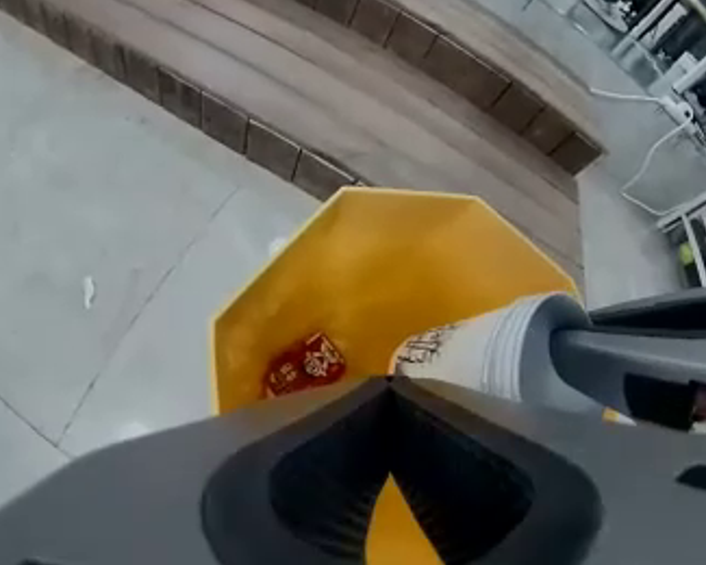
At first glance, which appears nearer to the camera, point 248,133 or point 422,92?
point 248,133

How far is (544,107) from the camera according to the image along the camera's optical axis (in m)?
0.53

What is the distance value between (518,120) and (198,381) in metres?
0.71

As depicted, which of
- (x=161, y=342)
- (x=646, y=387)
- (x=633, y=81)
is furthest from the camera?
(x=633, y=81)

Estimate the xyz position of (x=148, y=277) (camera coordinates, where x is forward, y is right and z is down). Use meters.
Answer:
(0.378, -0.253, 0.001)

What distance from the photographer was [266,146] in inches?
17.29

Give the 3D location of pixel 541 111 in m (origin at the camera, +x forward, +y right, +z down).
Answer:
(0.536, 0.382, -0.334)

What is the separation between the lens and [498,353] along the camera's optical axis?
128 millimetres

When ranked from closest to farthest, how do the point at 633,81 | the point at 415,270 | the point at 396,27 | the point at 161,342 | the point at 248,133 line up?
the point at 415,270
the point at 161,342
the point at 248,133
the point at 396,27
the point at 633,81

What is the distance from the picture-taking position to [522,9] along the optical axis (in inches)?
23.86

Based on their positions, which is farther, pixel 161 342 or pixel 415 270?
pixel 161 342

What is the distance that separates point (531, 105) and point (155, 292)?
71.8 centimetres

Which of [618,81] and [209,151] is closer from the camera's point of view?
[209,151]

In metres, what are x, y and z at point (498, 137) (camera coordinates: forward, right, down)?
(0.567, 0.289, -0.281)

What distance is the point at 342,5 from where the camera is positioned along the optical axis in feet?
1.64

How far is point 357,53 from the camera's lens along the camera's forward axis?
1.693 feet

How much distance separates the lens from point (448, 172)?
479 mm

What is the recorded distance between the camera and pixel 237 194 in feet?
1.49

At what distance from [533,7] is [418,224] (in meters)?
0.88

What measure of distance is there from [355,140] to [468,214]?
0.965 feet

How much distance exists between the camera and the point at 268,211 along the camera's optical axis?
1.514 ft

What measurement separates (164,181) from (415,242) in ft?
1.26

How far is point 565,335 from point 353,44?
0.62 m
